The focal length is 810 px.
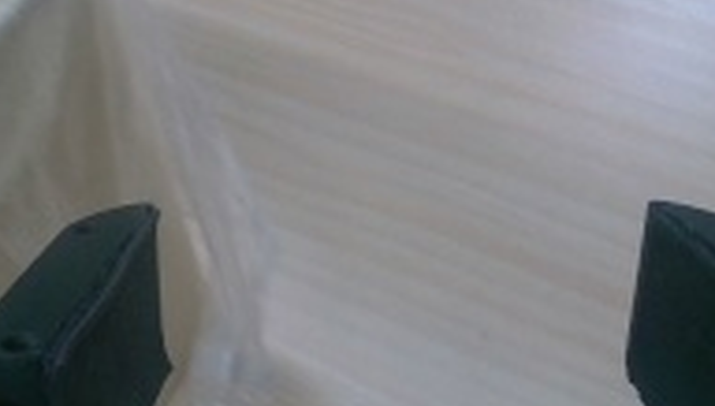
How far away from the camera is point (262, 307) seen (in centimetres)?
26.2

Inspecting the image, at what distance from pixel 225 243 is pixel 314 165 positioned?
0.04 m

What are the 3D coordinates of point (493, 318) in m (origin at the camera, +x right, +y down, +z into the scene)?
(0.042, 0.036, 0.254)

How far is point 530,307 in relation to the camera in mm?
255

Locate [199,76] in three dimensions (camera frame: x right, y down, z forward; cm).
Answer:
(-6.5, -5.2, 32.7)

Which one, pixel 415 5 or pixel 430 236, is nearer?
pixel 430 236

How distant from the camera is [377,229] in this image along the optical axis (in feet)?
0.91

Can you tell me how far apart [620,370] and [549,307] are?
0.03 m

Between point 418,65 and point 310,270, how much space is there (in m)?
0.10

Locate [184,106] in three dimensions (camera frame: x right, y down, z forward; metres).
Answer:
(-0.068, -0.038, 0.316)

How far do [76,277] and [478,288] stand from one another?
0.19 m

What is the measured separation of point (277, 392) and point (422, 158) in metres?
0.10

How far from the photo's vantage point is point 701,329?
0.09 metres

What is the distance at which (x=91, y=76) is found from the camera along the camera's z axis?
0.16 m

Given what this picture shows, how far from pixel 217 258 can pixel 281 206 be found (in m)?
0.03

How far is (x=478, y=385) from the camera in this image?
24.2 cm

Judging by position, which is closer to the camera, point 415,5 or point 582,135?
point 582,135

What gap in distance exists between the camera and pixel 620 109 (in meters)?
0.30

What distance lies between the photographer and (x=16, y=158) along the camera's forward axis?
0.14m

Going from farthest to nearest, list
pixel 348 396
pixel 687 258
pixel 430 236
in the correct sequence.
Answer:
1. pixel 430 236
2. pixel 348 396
3. pixel 687 258

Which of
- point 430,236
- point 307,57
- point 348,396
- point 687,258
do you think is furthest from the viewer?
point 307,57

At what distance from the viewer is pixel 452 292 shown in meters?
0.26
